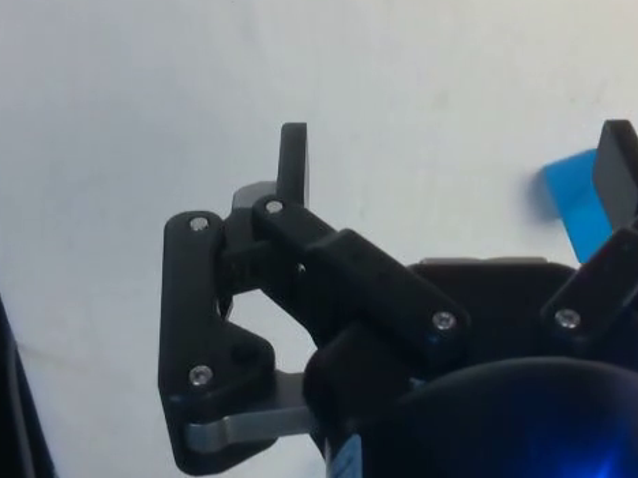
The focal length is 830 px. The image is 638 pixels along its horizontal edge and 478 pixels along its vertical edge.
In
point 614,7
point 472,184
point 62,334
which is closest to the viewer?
point 614,7

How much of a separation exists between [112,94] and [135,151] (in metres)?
0.04

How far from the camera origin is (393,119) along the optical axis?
1.700 feet

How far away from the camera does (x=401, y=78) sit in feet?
1.64

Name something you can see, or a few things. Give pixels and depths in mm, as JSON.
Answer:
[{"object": "blue cube", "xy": [571, 192], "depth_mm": 514}]

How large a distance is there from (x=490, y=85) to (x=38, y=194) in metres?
0.30

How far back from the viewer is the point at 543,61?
0.49m

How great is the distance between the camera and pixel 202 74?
0.50 meters

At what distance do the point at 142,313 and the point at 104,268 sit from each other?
0.05 meters

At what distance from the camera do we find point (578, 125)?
523 mm

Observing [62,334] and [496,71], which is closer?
[496,71]

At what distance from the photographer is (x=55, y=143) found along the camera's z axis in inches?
20.90

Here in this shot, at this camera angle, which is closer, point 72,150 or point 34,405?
point 72,150

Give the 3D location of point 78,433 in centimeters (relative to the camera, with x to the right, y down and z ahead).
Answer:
(-21.0, 17.1, 73.5)

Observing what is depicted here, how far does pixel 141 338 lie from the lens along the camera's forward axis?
65.3 cm

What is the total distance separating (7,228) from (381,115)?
266 mm

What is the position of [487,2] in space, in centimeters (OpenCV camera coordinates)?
(9.5, -13.3, 46.7)

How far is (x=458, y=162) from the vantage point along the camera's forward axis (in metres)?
0.54
